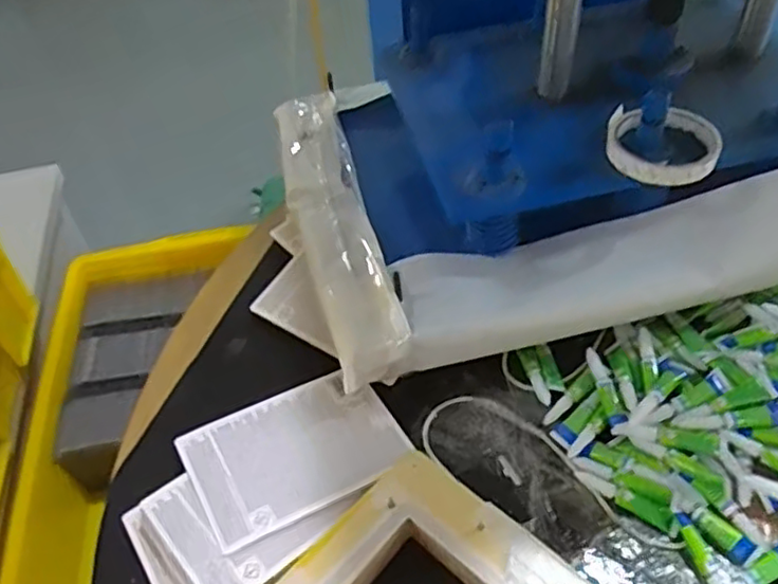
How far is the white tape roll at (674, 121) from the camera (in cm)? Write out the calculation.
Endpoints: (605, 145), (723, 145)
Physical span ≈ 9.9 cm
Span in pixels = 723 - 605 = 118 px
Focal length ≈ 680 px
Distance from the camera = focal length * physical span / span in pixels = 680 * 9.9 / 118 = 57.1 cm
